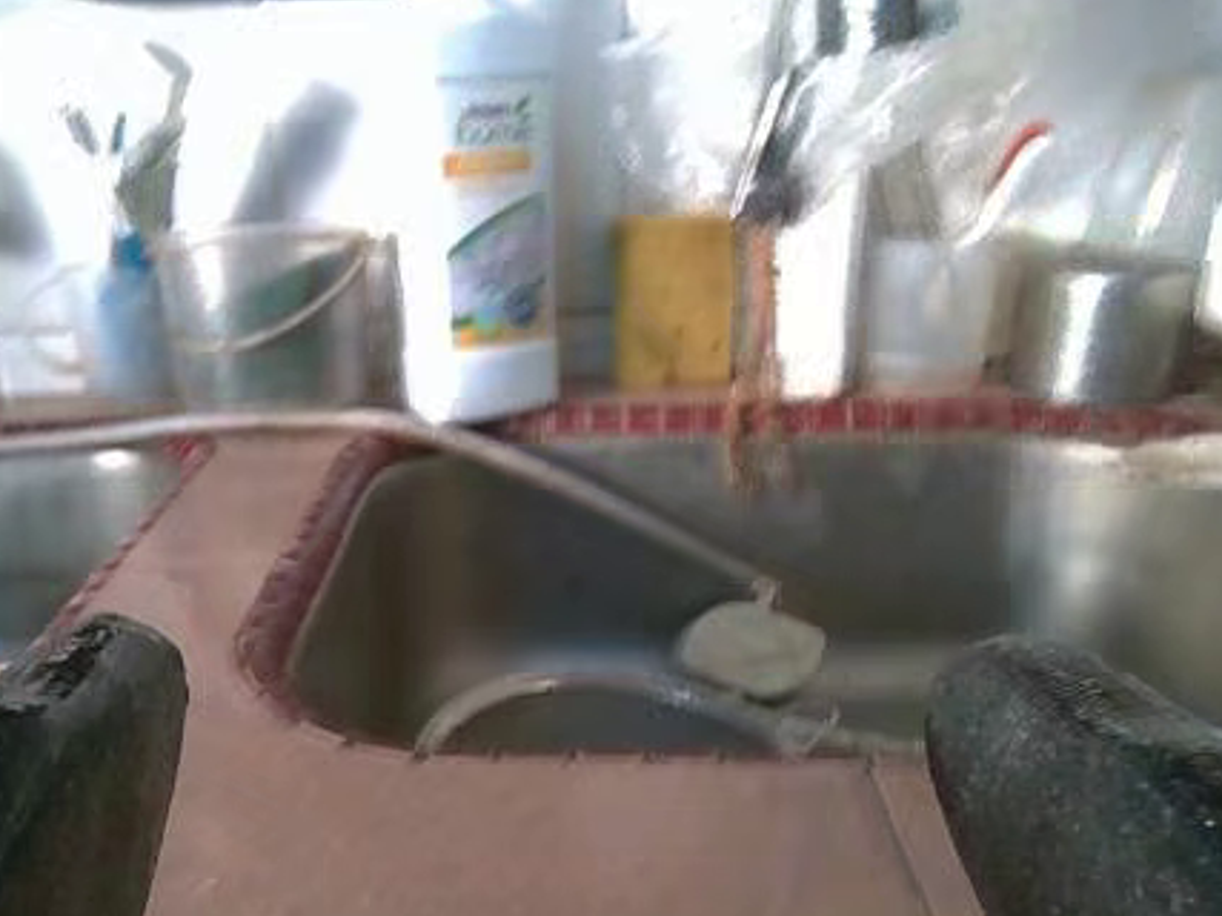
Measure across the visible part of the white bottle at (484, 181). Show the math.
Real size: about 6.7 cm
Opposite edges: (413, 181), (553, 181)
Size in the image = 553 - 413 = 140 px
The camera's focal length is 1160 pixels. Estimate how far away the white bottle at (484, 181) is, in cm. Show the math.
Distance = focal length * real size / size in the image = 1160 * 6.7 / 140 = 55.5 cm
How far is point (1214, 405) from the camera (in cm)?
54.5
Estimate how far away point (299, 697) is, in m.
0.342
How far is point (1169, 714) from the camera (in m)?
0.080
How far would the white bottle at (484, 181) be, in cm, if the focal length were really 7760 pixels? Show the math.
Distance = focal length * real size / size in the image = 7760 * 6.7 / 140 = 371.4 cm
